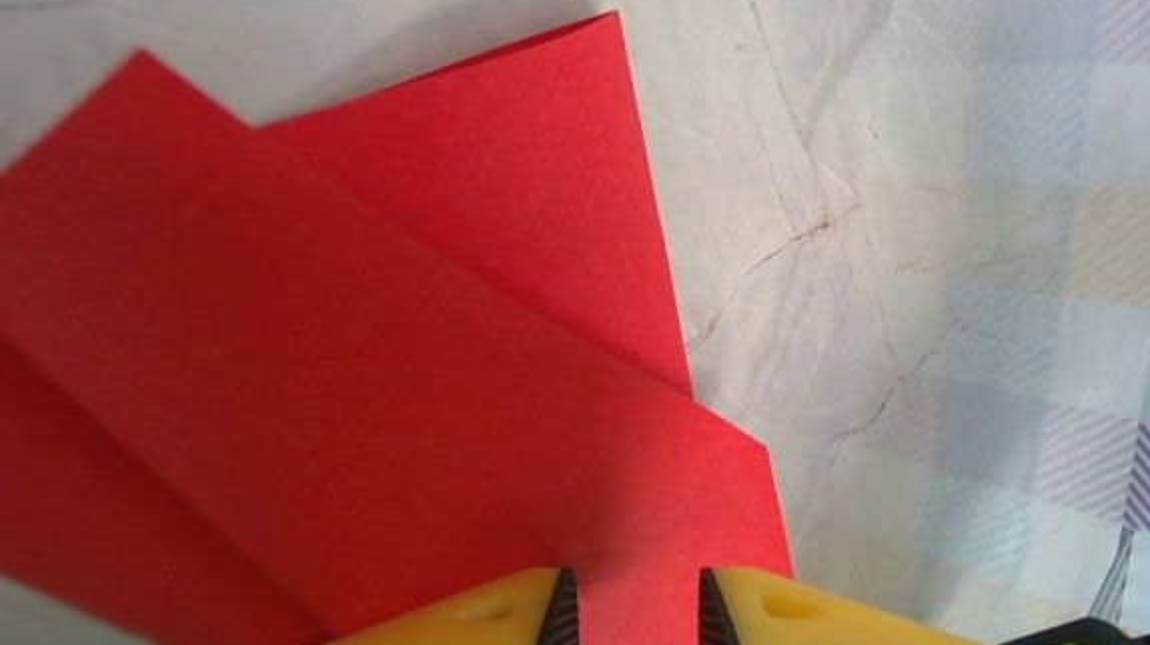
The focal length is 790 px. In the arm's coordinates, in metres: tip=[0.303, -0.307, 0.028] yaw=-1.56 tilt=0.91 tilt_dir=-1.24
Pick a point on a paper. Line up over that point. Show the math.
Paper: at (401, 387)
Going straight down, the gripper lands at: (602, 591)
Error right in the picture: about -0.025 m
Error up in the picture: about 0.032 m
Picture right, in the arm's axes = (cos(yaw), sin(yaw)) = (cos(-1.56), sin(-1.56)) = (0.011, -1.000)
Picture up, in the arm's axes = (-sin(yaw), cos(yaw)) = (1.000, 0.011)
Move = error right * picture right + error up * picture up = -0.025 * (0.011, -1.000) + 0.032 * (1.000, 0.011) = (0.032, 0.025) m
Target = tip + move = (0.303, -0.307) + (0.032, 0.025) = (0.335, -0.282) m
Length of the move = sqrt(0.032^2 + 0.025^2) = 0.041 m
Lined up already (within 0.02 m)? 0.041 >= 0.02, so no
